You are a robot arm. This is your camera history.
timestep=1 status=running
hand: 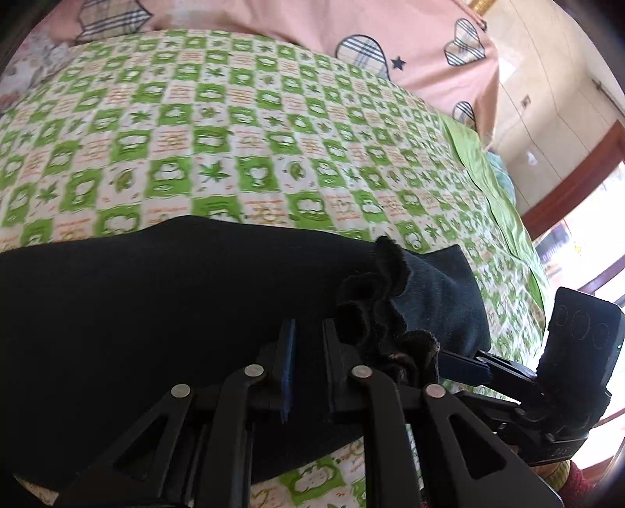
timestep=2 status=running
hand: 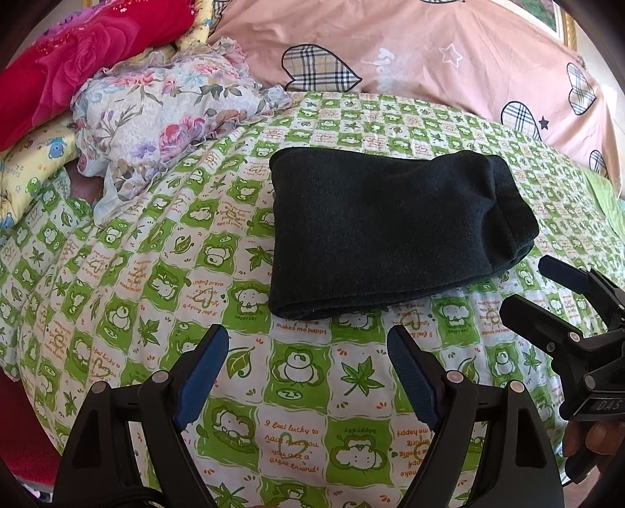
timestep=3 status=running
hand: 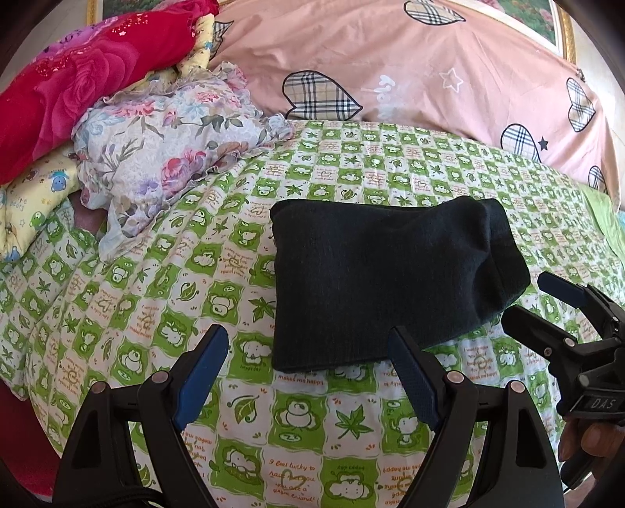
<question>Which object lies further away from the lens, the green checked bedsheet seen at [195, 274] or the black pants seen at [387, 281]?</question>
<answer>Farther: the green checked bedsheet</answer>
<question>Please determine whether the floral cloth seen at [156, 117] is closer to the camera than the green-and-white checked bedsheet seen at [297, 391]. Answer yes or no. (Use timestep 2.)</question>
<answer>no</answer>
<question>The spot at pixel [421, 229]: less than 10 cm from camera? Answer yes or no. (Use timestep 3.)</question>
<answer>no</answer>
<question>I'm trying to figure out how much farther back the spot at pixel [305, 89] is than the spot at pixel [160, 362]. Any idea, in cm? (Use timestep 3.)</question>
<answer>Just about 28.2 cm.</answer>
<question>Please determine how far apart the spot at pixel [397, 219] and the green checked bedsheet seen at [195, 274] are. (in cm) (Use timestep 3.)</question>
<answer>Looks like 21.2 cm.</answer>
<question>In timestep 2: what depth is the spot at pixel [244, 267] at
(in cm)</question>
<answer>That's 19.9 cm.</answer>
